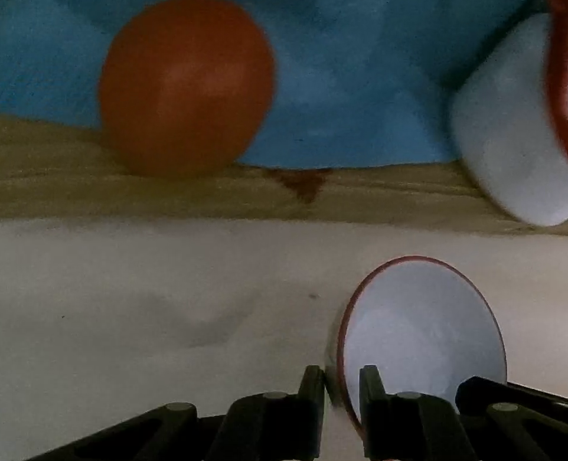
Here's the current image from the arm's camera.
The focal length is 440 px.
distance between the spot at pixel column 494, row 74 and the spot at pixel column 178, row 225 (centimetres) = 19.5
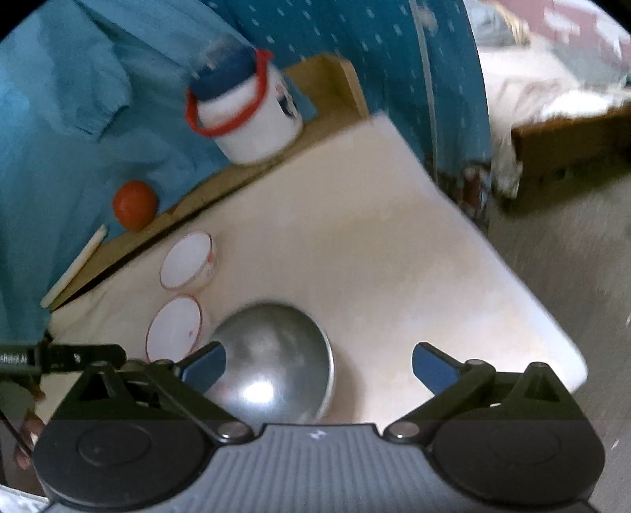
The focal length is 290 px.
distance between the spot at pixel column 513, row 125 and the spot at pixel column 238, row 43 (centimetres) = 95.1
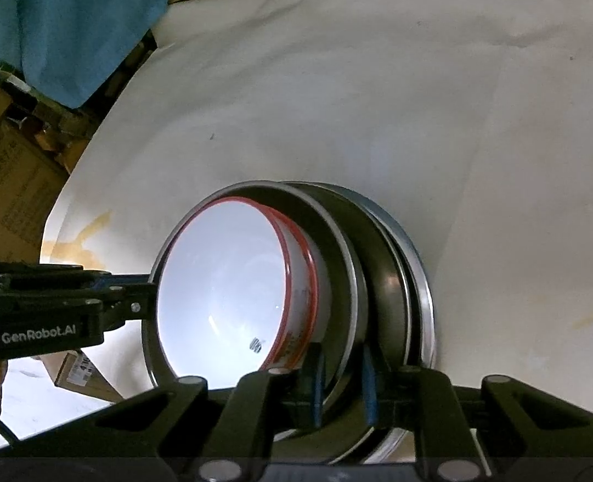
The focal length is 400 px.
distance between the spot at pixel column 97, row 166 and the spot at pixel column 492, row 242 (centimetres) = 39.9
